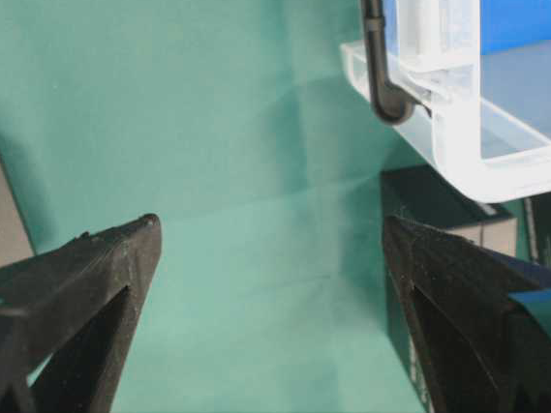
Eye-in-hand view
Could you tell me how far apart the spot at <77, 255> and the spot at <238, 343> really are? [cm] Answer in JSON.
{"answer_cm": 34.8}

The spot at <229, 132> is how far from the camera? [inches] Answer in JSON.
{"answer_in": 15.5}

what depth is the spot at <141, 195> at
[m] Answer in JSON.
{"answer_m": 0.398}

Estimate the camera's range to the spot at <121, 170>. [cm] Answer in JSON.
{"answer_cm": 38.9}

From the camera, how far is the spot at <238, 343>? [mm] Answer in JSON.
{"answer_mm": 460}

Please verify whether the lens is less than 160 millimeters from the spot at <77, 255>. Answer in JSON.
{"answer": true}

